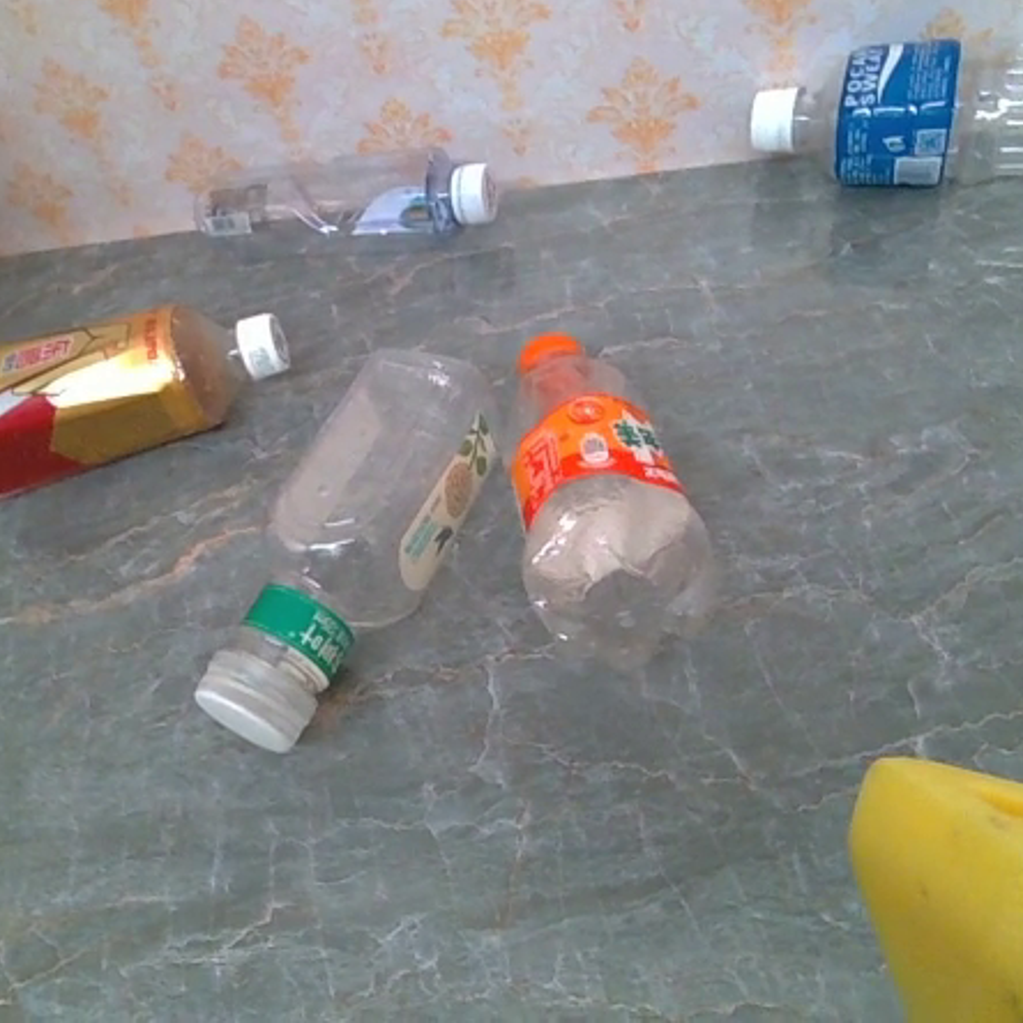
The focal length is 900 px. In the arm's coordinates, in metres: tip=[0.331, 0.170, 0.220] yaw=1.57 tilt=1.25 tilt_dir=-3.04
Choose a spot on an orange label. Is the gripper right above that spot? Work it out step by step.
Orange label: at (600, 434)
Where the gripper would land: below the picture
Gap right in the picture ~ 0.029 m
Gap up in the picture ~ 0.190 m
Picture right, in the arm's axes = (cos(yaw), sin(yaw)) = (cos(1.57), sin(1.57)) = (0.001, 1.000)
Picture up, in the arm's axes = (-sin(yaw), cos(yaw)) = (-1.000, 0.001)
Move = gap right * picture right + gap up * picture up = 0.029 * (0.001, 1.000) + 0.190 * (-1.000, 0.001) = (-0.190, 0.029) m
New position = tip + move = (0.331, 0.170) + (-0.190, 0.029) = (0.141, 0.199) m
Length of the move = sqrt((-0.190)**2 + 0.029**2) = 0.192 m
Lined up (within 0.02 m)? 0.192 >= 0.02, so no
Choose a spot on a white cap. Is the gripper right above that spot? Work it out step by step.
White cap: at (261, 337)
Where the gripper would land: below the picture
Gap right in the picture ~ -0.117 m
Gap up in the picture ~ 0.310 m
Picture right, in the arm's axes = (cos(yaw), sin(yaw)) = (cos(1.57), sin(1.57)) = (0.001, 1.000)
Picture up, in the arm's axes = (-sin(yaw), cos(yaw)) = (-1.000, 0.001)
Move = gap right * picture right + gap up * picture up = -0.117 * (0.001, 1.000) + 0.310 * (-1.000, 0.001) = (-0.310, -0.117) m
New position = tip + move = (0.331, 0.170) + (-0.310, -0.117) = (0.021, 0.053) m
Length of the move = sqrt((-0.310)**2 + (-0.117)**2) = 0.331 m
Lined up (within 0.02 m)? 0.331 >= 0.02, so no
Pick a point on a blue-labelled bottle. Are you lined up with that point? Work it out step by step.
Blue-labelled bottle: at (927, 111)
Where the gripper would land: below the picture
Gap right in the picture ~ 0.203 m
Gap up in the picture ~ 0.356 m
Picture right, in the arm's axes = (cos(yaw), sin(yaw)) = (cos(1.57), sin(1.57)) = (0.001, 1.000)
Picture up, in the arm's axes = (-sin(yaw), cos(yaw)) = (-1.000, 0.001)
Move = gap right * picture right + gap up * picture up = 0.203 * (0.001, 1.000) + 0.356 * (-1.000, 0.001) = (-0.356, 0.203) m
New position = tip + move = (0.331, 0.170) + (-0.356, 0.203) = (-0.025, 0.373) m
Length of the move = sqrt((-0.356)**2 + 0.203**2) = 0.410 m
Lined up (within 0.02 m)? 0.410 >= 0.02, so no
